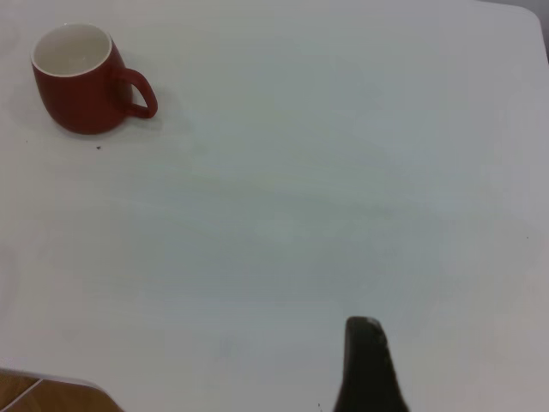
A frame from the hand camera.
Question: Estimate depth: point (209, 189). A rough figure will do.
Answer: 0.55 m

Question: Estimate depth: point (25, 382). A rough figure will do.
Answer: 0.45 m

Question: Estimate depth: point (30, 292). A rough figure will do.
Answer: 0.49 m

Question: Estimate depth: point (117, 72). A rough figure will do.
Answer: 0.53 m

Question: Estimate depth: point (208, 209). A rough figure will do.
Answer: 0.54 m

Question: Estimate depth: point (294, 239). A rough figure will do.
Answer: 0.52 m

